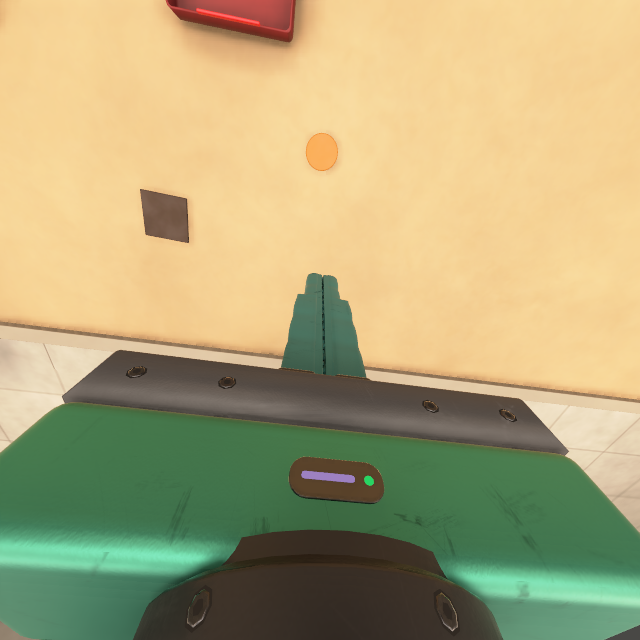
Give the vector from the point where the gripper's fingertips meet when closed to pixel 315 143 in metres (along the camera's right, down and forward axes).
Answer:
(-0.009, -0.298, 0.266)

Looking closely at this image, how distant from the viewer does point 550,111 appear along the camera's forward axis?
1.492ft

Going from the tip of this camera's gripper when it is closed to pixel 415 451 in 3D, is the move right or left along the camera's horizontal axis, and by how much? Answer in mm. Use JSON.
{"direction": "right", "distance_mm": 22}

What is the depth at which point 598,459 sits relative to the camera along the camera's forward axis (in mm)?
2187

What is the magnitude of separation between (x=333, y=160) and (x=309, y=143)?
0.171ft

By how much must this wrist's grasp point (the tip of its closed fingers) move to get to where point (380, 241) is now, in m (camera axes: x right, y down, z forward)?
(0.131, -0.146, 0.355)

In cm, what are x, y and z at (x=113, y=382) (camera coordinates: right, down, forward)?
(-5.2, 1.6, 6.5)

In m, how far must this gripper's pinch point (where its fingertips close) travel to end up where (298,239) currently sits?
0.39

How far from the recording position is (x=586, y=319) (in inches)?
25.76

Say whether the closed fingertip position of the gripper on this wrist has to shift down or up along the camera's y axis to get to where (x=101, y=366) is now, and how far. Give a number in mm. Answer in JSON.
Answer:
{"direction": "down", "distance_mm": 38}

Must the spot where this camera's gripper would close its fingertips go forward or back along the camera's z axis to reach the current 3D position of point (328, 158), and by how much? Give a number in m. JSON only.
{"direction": "forward", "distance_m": 0.277}

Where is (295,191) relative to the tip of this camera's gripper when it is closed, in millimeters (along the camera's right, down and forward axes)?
(-49, -231, 309)

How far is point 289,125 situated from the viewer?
464mm

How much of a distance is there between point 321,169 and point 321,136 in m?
0.05

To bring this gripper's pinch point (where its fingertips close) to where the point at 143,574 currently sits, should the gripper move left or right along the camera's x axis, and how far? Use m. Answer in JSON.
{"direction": "left", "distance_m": 0.027}

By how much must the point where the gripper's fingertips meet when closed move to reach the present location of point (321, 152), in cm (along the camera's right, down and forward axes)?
(0.2, -28.6, 27.3)

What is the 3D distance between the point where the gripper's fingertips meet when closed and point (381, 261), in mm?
415

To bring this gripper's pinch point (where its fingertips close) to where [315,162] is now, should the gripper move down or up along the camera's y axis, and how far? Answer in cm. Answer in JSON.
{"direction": "up", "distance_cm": 27.2}

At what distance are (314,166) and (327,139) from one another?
49mm

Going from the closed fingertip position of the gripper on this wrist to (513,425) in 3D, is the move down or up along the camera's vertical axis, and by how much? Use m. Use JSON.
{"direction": "down", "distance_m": 0.055}
